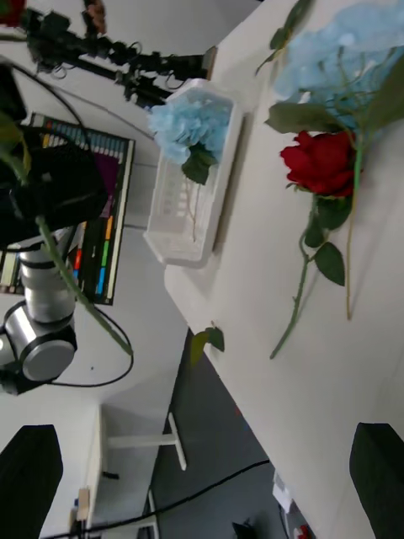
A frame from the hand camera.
Input: Which 3D move takes the green stem at (50, 248) to the green leaf at (327, 258), stated as camera left/right, up/down and forward/back distances? Answer in millimeters. Roughly is fine.
Output: 257 to the right / 3 down / 149 forward
Input: With respect to the green stem at (50, 248), is the red flower at (324, 163) on the right or the left as seen in the photo?
Output: right
Input: Is the width of the green leaf at (327, 258) smaller than 10 millimetres?
Output: no
